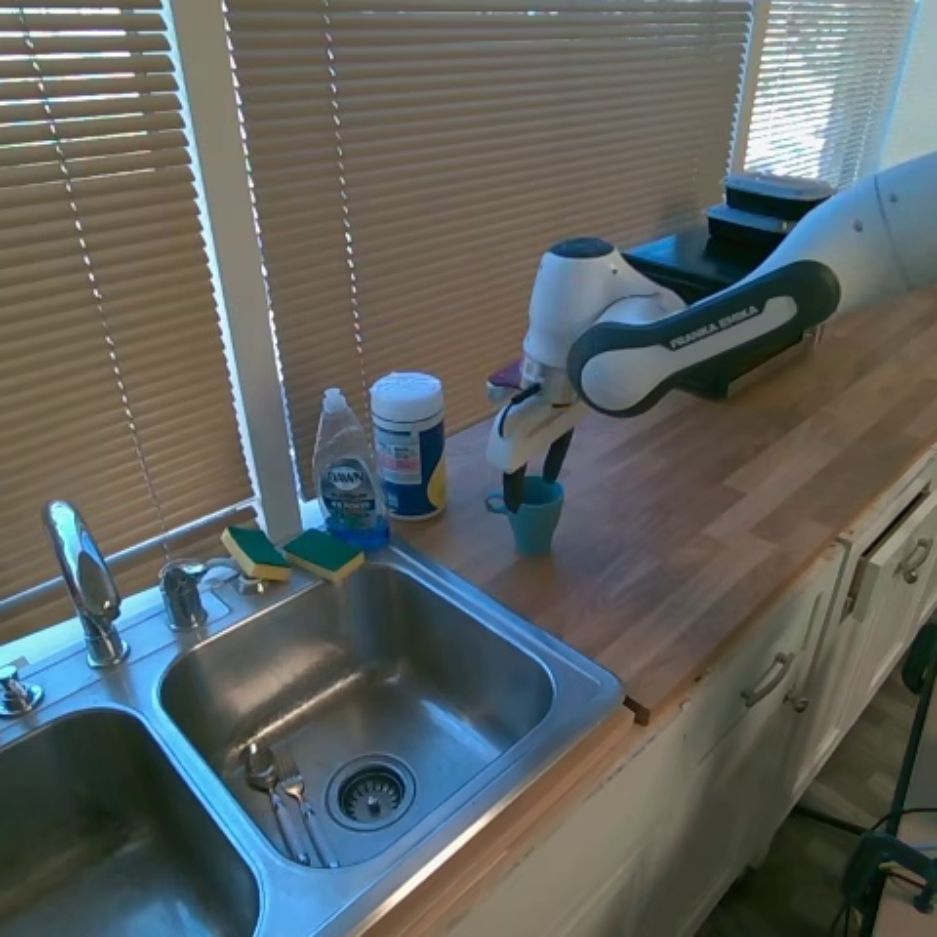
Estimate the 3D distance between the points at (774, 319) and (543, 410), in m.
0.295
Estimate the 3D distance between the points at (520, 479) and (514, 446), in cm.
8.5
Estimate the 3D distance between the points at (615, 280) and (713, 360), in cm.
15.6
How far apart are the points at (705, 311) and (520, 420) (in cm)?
25.2
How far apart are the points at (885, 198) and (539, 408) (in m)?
0.399
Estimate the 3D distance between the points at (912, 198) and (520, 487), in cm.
51.8
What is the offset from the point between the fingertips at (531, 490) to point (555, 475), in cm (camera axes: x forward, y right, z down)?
1.4, 3.3, -2.1
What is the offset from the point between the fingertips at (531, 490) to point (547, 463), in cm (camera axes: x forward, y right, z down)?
1.4, 2.2, -3.7
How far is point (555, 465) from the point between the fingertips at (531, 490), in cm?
4.7
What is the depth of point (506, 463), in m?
0.912
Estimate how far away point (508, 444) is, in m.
0.899
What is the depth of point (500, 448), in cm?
90.8
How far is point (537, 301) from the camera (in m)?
0.857
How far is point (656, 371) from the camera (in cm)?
74.9
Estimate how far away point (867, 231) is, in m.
0.666
